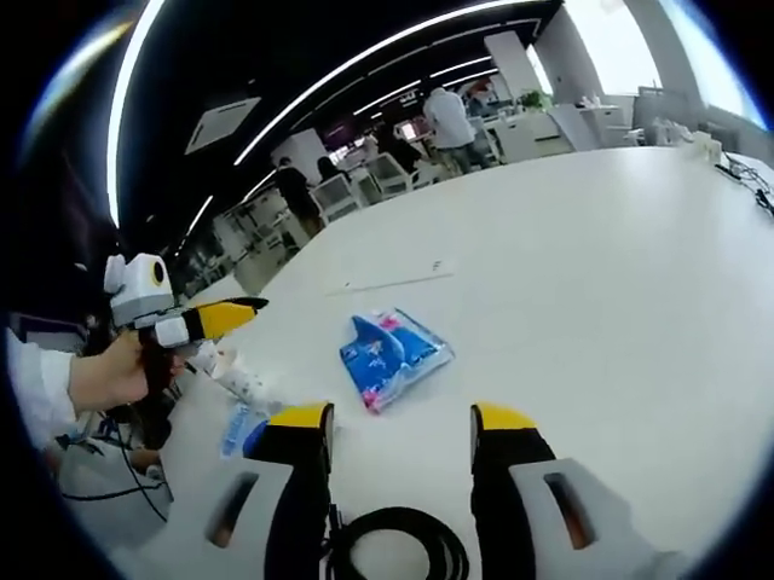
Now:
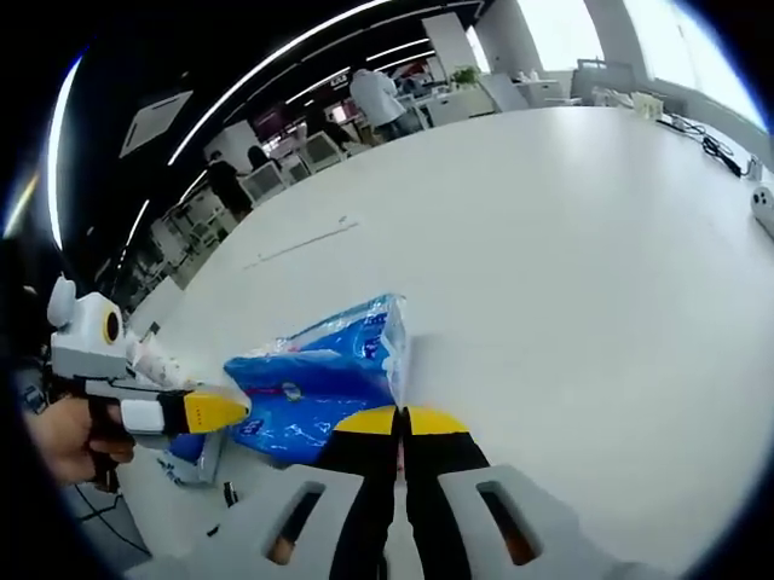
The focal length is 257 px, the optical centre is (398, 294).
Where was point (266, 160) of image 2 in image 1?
[336, 172]
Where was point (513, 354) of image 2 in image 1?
[578, 419]
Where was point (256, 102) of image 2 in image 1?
[324, 112]
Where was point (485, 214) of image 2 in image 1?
[568, 283]
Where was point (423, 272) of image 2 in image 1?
[515, 337]
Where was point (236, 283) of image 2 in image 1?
[320, 307]
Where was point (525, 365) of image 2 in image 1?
[585, 428]
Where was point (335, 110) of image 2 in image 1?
[404, 127]
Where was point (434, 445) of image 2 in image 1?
on the gripper
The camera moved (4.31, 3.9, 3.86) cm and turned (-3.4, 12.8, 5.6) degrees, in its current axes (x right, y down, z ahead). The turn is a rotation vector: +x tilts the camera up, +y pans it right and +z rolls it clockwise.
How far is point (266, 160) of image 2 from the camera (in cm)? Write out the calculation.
Same point in image 1: (336, 172)
Lens distortion: too large to triangulate
Depth by eye ≈ 230.0 cm
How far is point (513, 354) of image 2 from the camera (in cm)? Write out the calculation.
Same point in image 1: (578, 419)
Lens distortion: too large to triangulate
Depth by eye ≈ 13.8 cm
